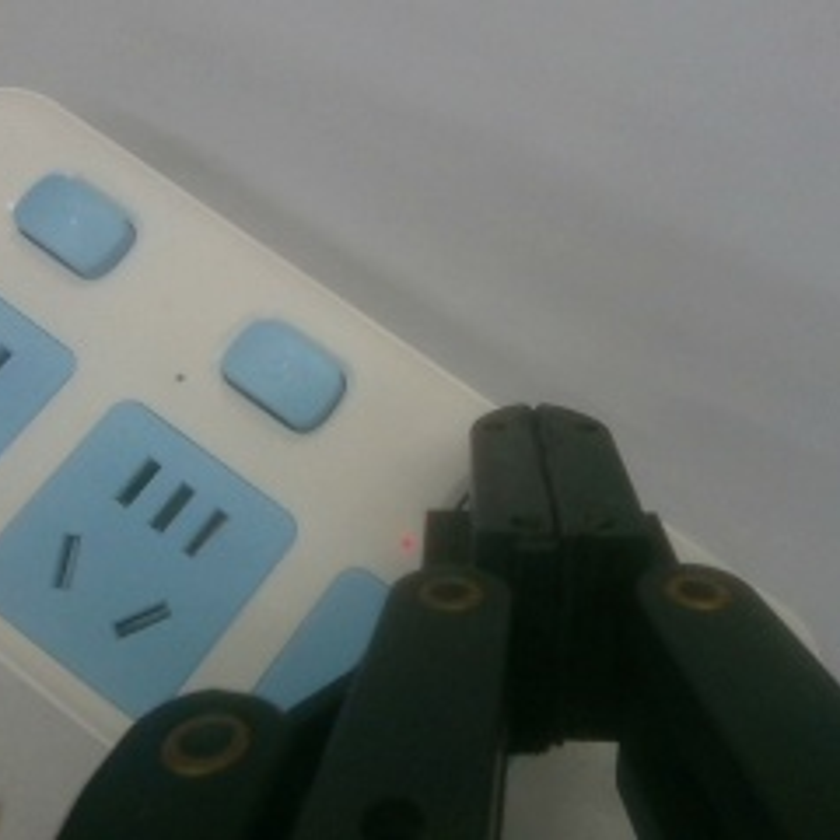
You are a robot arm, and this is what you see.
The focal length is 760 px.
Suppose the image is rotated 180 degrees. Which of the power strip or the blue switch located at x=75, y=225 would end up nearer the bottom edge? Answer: the blue switch
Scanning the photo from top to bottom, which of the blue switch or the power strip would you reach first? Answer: the blue switch
